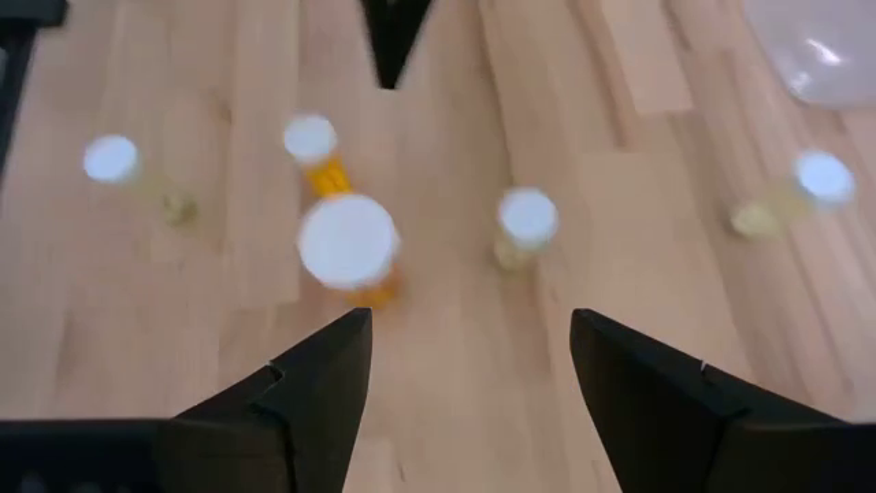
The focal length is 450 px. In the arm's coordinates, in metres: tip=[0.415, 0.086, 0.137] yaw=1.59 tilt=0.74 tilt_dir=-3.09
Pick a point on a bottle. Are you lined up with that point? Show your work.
Bottle: at (813, 191)
Spot straight below the gripper: (463, 383)
Gap right in the image ~ 0.173 m
Gap up in the image ~ 0.085 m
Image right, in the arm's axes = (cos(yaw), sin(yaw)) = (cos(1.59), sin(1.59)) = (-0.019, 1.000)
Image up, in the arm's axes = (-sin(yaw), cos(yaw)) = (-1.000, -0.019)
Move = gap right * image right + gap up * image up = 0.173 * (-0.019, 1.000) + 0.085 * (-1.000, -0.019) = (-0.088, 0.171) m
Goal = tip + move = (0.415, 0.086) + (-0.088, 0.171) = (0.327, 0.257) m
Distance to move = sqrt((-0.088)**2 + 0.171**2) = 0.192 m
Lined up (within 0.02 m)? 0.192 >= 0.02, so no
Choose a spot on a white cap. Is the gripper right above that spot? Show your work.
White cap: at (348, 237)
Spot straight below the gripper: (463, 383)
Gap right in the image ~ -0.053 m
Gap up in the image ~ 0.058 m
Image right, in the arm's axes = (cos(yaw), sin(yaw)) = (cos(1.59), sin(1.59)) = (-0.019, 1.000)
Image up, in the arm's axes = (-sin(yaw), cos(yaw)) = (-1.000, -0.019)
Move = gap right * image right + gap up * image up = -0.053 * (-0.019, 1.000) + 0.058 * (-1.000, -0.019) = (-0.057, -0.054) m
Goal = tip + move = (0.415, 0.086) + (-0.057, -0.054) = (0.358, 0.032) m
Distance to move = sqrt((-0.057)**2 + (-0.054)**2) = 0.079 m
Lined up (within 0.02 m)? 0.079 >= 0.02, so no
